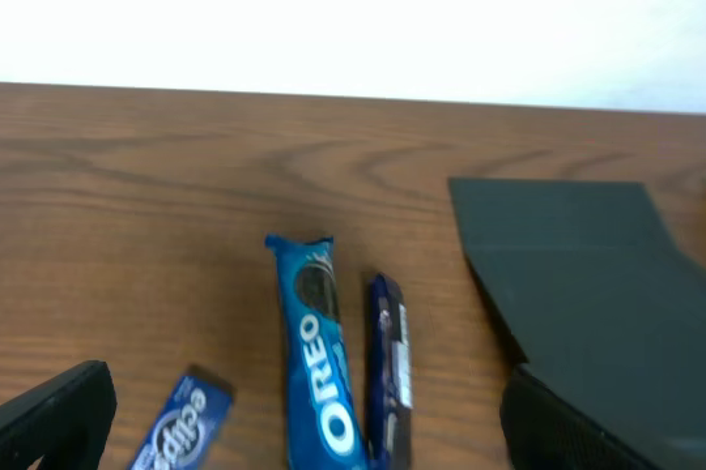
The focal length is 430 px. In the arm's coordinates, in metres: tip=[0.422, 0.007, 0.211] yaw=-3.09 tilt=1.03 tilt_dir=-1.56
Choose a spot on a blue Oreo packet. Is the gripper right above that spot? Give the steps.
Blue Oreo packet: pixel (326, 448)
Where the gripper would land: (282, 463)
Gap right in the picture ≈ 0.025 m
Gap up in the picture ≈ 0.006 m
Picture right, in the arm's axes = (cos(yaw), sin(yaw)) = (cos(-3.09), sin(-3.09)) = (-0.999, -0.052)
Picture up, in the arm's axes = (-sin(yaw), cos(yaw)) = (0.052, -0.999)
Move = gap right × picture right + gap up × picture up = 0.025 × (-0.999, -0.052) + 0.006 × (0.052, -0.999) = (-0.025, -0.007) m
Target = tip + move = (0.422, 0.007) + (-0.025, -0.007) = (0.397, 0.000) m
Distance to move = √((-0.025)² + (-0.007)²) = 0.026 m
Lined up (within 0.02 m)? 0.026 ≥ 0.02, so no
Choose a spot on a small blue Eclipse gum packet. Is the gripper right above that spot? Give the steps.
Small blue Eclipse gum packet: pixel (181, 436)
Where the gripper would land: (282, 463)
Gap right in the picture ≈ -0.063 m
Gap up in the picture ≈ 0.012 m
Picture right, in the arm's axes = (cos(yaw), sin(yaw)) = (cos(-3.09), sin(-3.09)) = (-0.999, -0.052)
Picture up, in the arm's axes = (-sin(yaw), cos(yaw)) = (0.052, -0.999)
Move = gap right × picture right + gap up × picture up = -0.063 × (-0.999, -0.052) + 0.012 × (0.052, -0.999) = (0.064, -0.009) m
Target = tip + move = (0.422, 0.007) + (0.064, -0.009) = (0.486, -0.002) m
Distance to move = √(0.064² + (-0.009)²) = 0.065 m
Lined up (within 0.02 m)? 0.065 ≥ 0.02, so no
